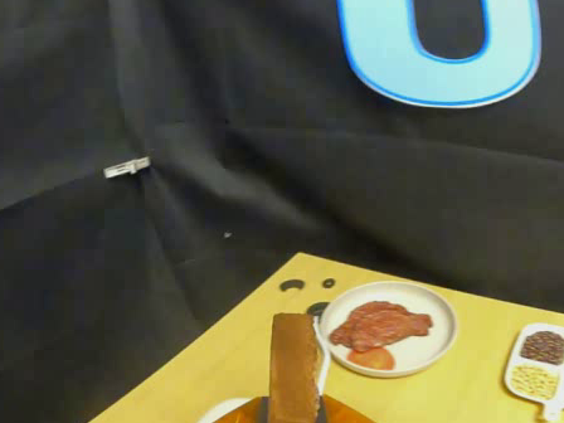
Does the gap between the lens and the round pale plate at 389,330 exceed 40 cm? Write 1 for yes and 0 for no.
1
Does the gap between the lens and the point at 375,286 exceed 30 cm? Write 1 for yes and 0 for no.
1
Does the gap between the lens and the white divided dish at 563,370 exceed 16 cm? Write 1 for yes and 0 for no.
1
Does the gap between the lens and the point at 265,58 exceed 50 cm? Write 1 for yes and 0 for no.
1
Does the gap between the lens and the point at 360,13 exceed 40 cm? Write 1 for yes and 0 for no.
1
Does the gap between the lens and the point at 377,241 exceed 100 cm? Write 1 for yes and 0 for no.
0
